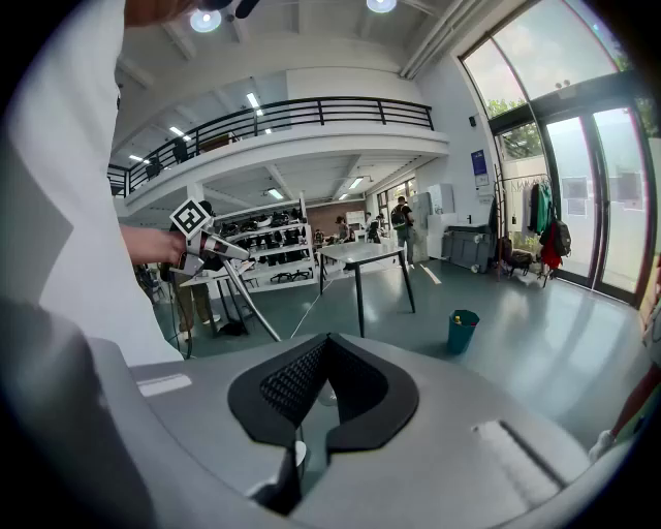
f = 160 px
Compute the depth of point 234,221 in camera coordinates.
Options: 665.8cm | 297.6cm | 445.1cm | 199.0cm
297.6cm
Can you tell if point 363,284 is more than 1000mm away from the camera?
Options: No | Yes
Yes
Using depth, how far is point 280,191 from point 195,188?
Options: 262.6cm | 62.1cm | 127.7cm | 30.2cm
262.6cm
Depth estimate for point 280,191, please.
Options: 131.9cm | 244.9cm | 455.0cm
455.0cm
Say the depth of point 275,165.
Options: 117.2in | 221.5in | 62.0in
117.2in
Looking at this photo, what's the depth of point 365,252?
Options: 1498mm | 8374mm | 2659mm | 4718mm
1498mm
